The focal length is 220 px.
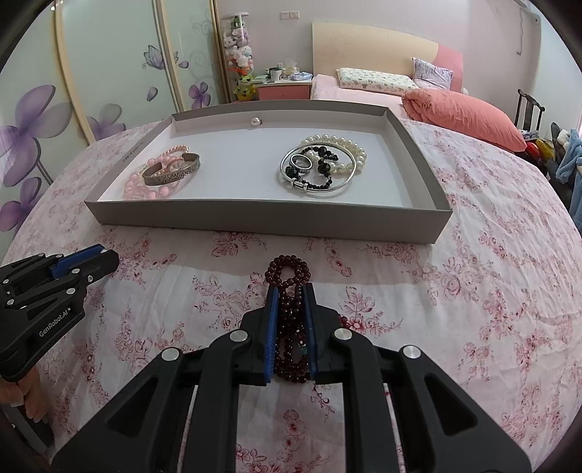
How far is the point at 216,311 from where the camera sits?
123mm

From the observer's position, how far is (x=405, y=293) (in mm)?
122

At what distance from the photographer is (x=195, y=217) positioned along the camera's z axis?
0.482 feet

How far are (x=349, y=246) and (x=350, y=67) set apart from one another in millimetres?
2076

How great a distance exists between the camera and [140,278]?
138mm

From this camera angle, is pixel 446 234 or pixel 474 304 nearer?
pixel 474 304

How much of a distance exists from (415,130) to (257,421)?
0.373 meters

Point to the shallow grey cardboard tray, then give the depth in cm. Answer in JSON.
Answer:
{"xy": [255, 218], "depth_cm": 14.1}

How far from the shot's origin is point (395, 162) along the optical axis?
209 millimetres

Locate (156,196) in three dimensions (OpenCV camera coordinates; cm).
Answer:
(-12.6, -3.7, 18.2)

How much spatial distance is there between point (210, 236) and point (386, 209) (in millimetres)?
122

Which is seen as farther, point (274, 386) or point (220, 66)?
point (220, 66)

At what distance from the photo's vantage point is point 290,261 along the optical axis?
5.49 inches

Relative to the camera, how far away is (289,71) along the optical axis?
1.579m

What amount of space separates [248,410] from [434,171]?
0.876 ft

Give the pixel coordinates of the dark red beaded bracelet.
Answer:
(289, 271)

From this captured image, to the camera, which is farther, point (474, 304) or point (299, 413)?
point (474, 304)

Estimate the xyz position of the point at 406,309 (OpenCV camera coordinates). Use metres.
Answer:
(0.069, 0.043, 0.116)

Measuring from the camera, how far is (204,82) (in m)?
1.451

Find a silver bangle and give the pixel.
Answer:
(317,171)
